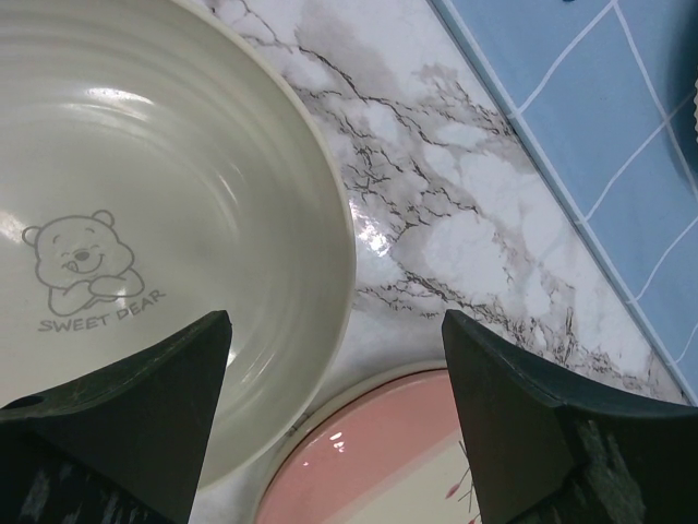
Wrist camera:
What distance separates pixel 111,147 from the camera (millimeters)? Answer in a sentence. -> In this image, the depth of pixel 111,147 is roughly 153 mm.
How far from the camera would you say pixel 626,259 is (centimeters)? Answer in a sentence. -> Along the camera's viewing axis, pixel 626,259 is 27.8 cm out.
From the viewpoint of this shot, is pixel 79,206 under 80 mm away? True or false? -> false
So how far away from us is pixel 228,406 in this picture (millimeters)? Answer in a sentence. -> Pixel 228,406 sits 195 mm from the camera.
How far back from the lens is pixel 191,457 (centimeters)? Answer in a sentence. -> Along the camera's viewing axis, pixel 191,457 is 11.3 cm out.
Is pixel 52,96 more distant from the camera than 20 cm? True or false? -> false
